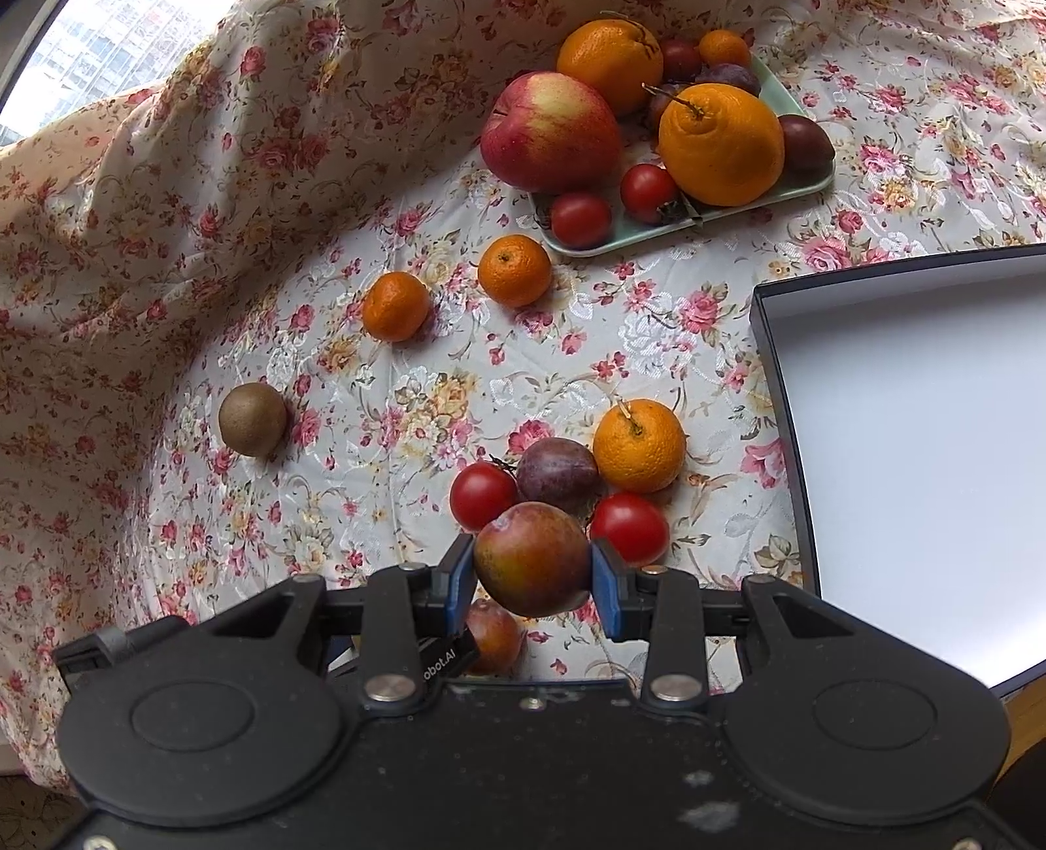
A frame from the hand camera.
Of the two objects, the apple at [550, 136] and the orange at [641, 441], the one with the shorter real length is the orange.
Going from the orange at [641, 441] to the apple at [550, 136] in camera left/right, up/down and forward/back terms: 1.5 in left, 5.9 in up and 0.3 in forward.
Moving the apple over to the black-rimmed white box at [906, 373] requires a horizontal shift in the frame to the right.
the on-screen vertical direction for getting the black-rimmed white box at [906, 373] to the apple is up
